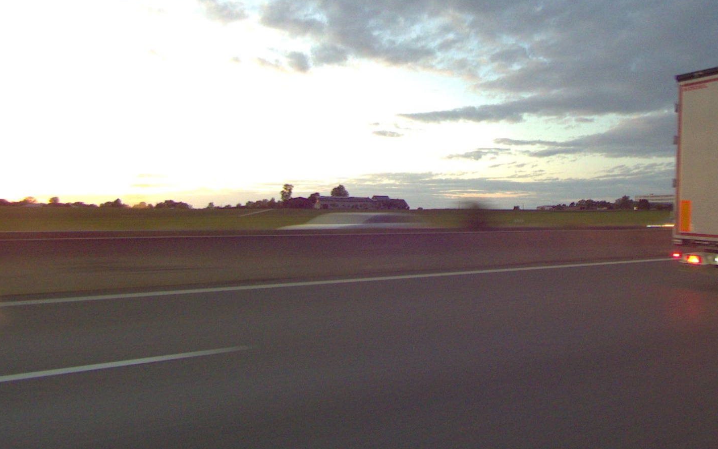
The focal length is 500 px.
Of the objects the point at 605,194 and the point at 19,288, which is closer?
the point at 19,288

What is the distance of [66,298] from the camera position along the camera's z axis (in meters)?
7.74

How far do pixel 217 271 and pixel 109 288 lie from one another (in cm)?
172

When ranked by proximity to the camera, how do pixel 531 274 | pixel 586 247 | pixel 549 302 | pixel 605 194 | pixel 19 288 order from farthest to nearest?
pixel 586 247 > pixel 531 274 > pixel 605 194 > pixel 19 288 > pixel 549 302

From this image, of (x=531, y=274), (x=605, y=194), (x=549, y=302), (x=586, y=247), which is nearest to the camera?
(x=549, y=302)

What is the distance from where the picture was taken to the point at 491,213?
46.4ft

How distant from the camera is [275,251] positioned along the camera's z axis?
9.90 m

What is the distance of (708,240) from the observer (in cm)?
732

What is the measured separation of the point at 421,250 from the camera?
1140cm

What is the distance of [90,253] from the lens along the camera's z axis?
856cm

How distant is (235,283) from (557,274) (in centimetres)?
673

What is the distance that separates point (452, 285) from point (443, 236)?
2.75 meters

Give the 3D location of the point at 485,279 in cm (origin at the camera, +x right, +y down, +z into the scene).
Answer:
(258, 107, 993)

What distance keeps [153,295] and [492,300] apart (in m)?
5.31

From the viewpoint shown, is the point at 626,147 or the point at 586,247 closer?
the point at 626,147

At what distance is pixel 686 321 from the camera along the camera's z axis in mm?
6345

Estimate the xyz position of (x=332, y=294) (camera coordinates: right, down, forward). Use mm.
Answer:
(-417, 1085, 8184)

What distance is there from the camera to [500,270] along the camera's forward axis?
11.2 meters

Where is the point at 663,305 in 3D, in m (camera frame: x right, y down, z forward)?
(4.73, 1.22, 7.43)

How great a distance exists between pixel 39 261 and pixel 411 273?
21.7 feet

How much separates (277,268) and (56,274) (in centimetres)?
354

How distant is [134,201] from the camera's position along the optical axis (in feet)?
92.8
